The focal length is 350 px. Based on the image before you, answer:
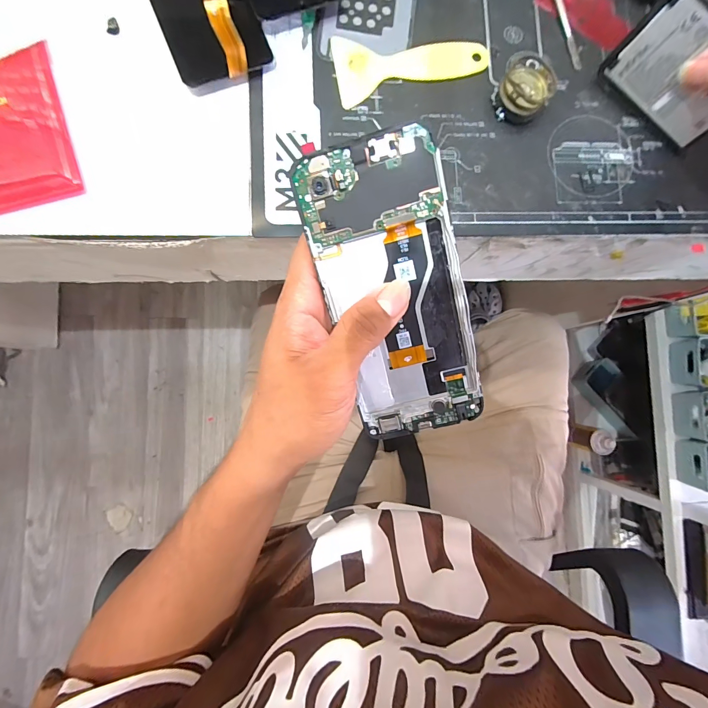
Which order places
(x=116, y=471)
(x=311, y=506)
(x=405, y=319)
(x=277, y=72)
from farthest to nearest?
1. (x=116, y=471)
2. (x=311, y=506)
3. (x=277, y=72)
4. (x=405, y=319)

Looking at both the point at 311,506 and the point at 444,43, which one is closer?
the point at 444,43

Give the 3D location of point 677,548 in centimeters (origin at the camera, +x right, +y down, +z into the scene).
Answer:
(70.8, 42.6, 76.9)

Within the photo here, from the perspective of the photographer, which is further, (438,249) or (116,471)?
(116,471)

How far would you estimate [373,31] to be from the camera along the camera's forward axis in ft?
0.92

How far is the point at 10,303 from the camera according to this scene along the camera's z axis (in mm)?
850

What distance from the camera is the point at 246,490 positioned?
0.20 meters

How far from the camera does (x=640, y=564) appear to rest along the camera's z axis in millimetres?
375

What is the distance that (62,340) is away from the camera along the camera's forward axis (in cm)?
98.6

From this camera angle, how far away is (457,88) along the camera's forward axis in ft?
0.93

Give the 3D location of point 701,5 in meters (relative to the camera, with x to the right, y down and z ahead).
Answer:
(0.227, -0.228, 0.230)

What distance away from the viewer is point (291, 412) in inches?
7.01

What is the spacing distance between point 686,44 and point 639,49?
27 mm

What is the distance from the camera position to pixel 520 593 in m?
0.29

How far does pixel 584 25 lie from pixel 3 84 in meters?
0.45

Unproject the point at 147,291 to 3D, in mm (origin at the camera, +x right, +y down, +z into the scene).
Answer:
(-601, -181, 1019)

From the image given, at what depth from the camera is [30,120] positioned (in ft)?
0.82

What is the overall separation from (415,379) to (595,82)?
299 mm

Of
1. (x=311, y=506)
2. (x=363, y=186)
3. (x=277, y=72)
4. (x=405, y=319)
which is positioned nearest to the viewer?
(x=363, y=186)

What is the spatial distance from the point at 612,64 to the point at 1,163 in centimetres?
46.0

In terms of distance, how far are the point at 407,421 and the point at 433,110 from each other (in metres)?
0.25

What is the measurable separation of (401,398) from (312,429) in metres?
0.06

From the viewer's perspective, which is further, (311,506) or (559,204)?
(311,506)
